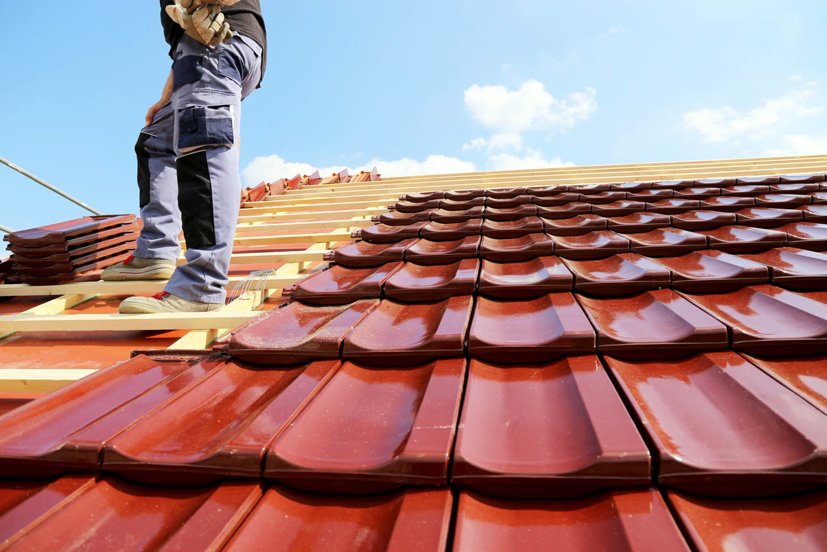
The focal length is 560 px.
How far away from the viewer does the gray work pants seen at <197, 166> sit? 5.3 ft
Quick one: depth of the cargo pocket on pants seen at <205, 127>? 5.3 ft
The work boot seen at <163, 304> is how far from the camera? 5.2 ft
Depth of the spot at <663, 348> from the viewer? 2.9 ft
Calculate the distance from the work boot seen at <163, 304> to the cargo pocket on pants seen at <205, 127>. 1.7 ft
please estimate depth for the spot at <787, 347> 2.9 ft
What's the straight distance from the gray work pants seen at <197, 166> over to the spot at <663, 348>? 4.4 ft
